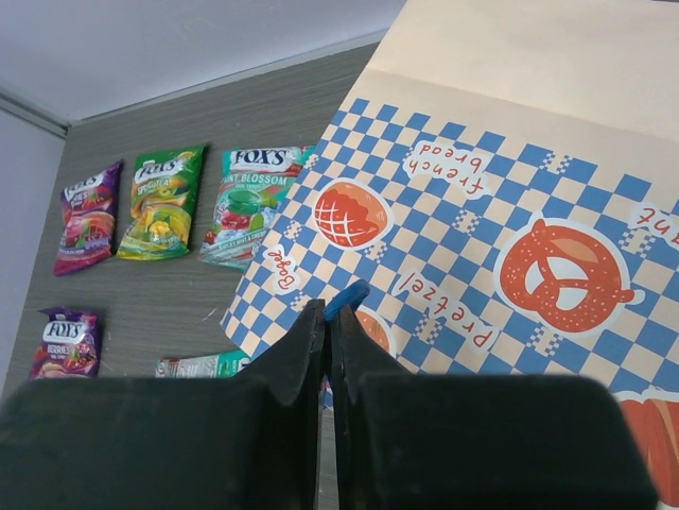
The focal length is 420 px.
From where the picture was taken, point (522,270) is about 7.8 inches away.
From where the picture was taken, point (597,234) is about 7.5 inches away.
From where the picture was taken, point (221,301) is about 19.7 inches away.
